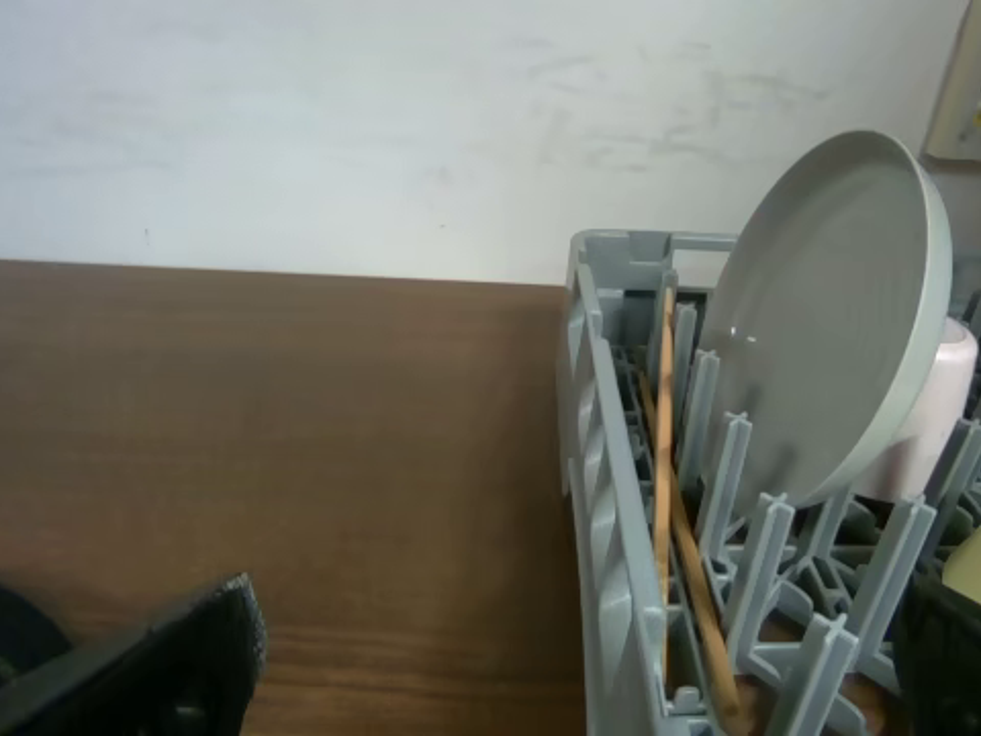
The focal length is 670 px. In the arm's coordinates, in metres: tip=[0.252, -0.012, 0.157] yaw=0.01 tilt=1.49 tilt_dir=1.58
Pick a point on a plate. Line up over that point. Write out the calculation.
Plate: pixel (828, 307)
Going straight down, the gripper lands: below the image
Error right in the image ≈ 0.124 m
Error up in the image ≈ 0.227 m
Image right, in the arm's axes = (cos(yaw), sin(yaw)) = (cos(0.01), sin(0.01)) = (1.000, 0.010)
Image up, in the arm's axes = (-sin(yaw), cos(yaw)) = (-0.010, 1.000)
Move = error right × image right + error up × image up = 0.124 × (1.000, 0.010) + 0.227 × (-0.010, 1.000) = (0.122, 0.228) m
Target = tip + move = (0.252, -0.012) + (0.122, 0.228) = (0.374, 0.216) m
Length of the move = √(0.122² + 0.228²) = 0.259 m
Lined up before moving (within 0.02 m)? 0.259 ≥ 0.02, so no
